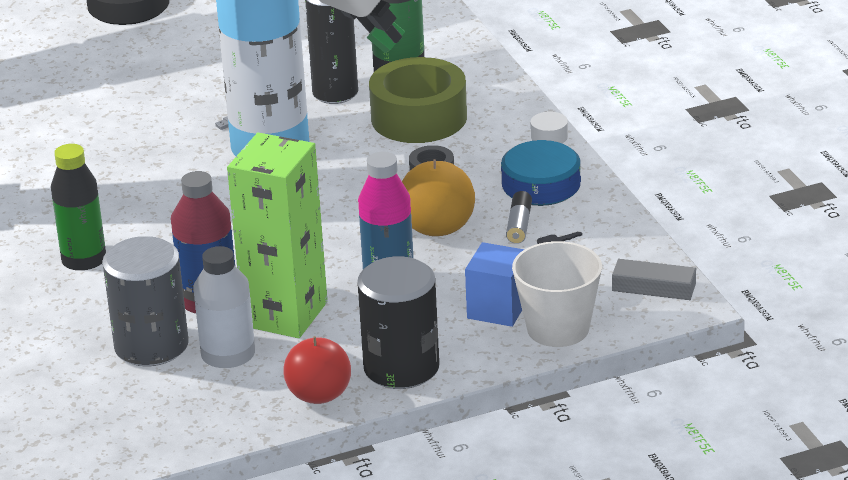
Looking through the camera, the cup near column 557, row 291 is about 2.48 meters away.
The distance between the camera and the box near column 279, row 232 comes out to 2.50 meters.
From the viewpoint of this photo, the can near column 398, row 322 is 2.44 meters away.
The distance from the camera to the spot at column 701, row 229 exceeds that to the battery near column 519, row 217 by 1.13 meters.
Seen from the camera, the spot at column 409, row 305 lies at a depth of 2.43 meters.
